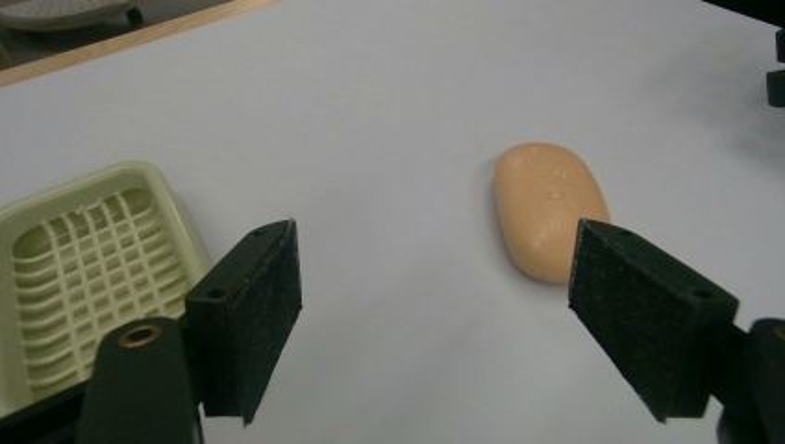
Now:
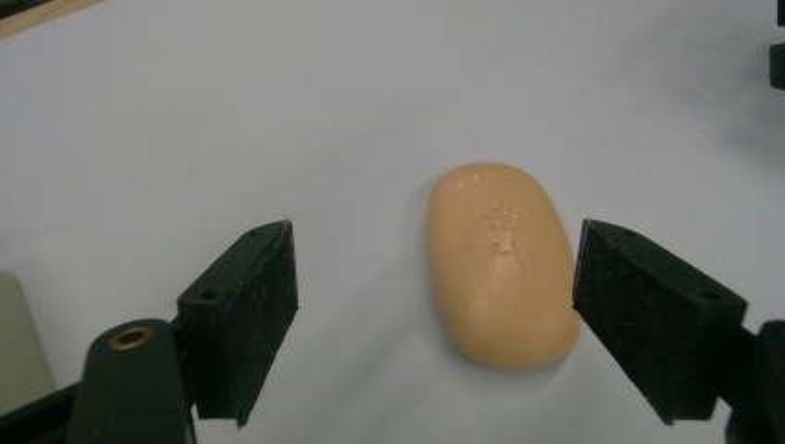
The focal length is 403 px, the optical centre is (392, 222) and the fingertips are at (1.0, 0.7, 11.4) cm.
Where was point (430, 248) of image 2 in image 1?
[497, 200]
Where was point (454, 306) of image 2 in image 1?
[519, 234]
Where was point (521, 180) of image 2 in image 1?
[568, 154]
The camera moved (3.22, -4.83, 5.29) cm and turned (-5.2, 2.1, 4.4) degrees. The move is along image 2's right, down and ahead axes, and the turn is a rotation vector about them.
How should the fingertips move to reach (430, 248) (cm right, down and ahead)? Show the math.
Match in image 1: (497, 200)
Lens distortion: small
With the camera's turn undone = (497, 200) rotated by (5.2, -2.1, -4.4) degrees = (479, 156)
Parallax in y = 156 - 248 = -92 px
Pixels from centre = 156 - 222 = -66 px
Depth = (focal length * move down - pixels from centre * move ahead) / parallax = (403 * (-4.83) - (-66) * 5.29) / (-92) = (-1946.49 - (-349.14)) / (-92) = -1597.35 / (-92) = 17.4 cm
Right of the camera = (x - centre x) * depth / focal length = (430 - 392) * 17.4 / 403 = 1.6 cm
Down from the camera = (y - centre y) * depth / focal length = (248 - 222) * 17.4 / 403 = 1.1 cm
From the fingertips = (right, down, depth) - fingertips = (1.6, 1.1, 17.4) - (1.0, 0.7, 11.4) = (0.6, 0.4, 6.0) cm
Between the fingers? no
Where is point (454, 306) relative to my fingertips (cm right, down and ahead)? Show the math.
Match in image 1: (519, 234)
Lens distortion: small
With the camera's turn undone = (519, 234) rotated by (5.2, -2.1, -4.4) degrees = (502, 188)
Parallax in y = 188 - 306 = -118 px
Pixels from centre = 188 - 222 = -34 px
Depth = (focal length * move down - pixels from centre * move ahead) / parallax = (403 * (-4.83) - (-34) * 5.29) / (-118) = (-1946.49 - (-179.86)) / (-118) = -1766.63 / (-118) = 15.0 cm
Right of the camera = (x - centre x) * depth / focal length = (454 - 392) * 15.0 / 403 = 2.3 cm
Down from the camera = (y - centre y) * depth / focal length = (306 - 222) * 15.0 / 403 = 3.1 cm
From the fingertips = (right, down, depth) - fingertips = (2.3, 3.1, 15.0) - (1.0, 0.7, 11.4) = (1.3, 2.4, 3.6) cm
Between the fingers? no
